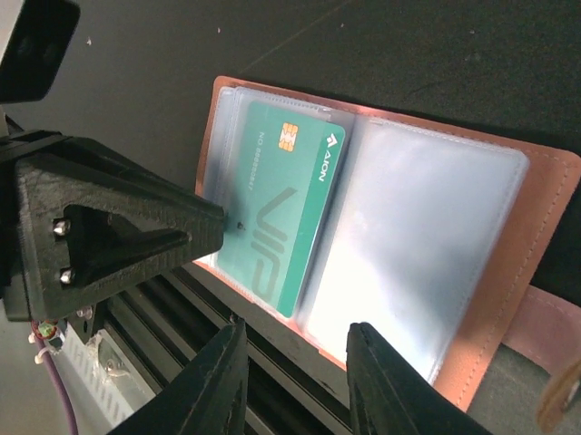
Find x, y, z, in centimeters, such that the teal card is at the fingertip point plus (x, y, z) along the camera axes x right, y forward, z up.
(-0.2, 5.4, 6.2)
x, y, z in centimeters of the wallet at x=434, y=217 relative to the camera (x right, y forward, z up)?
(4.7, 11.3, 0.1)
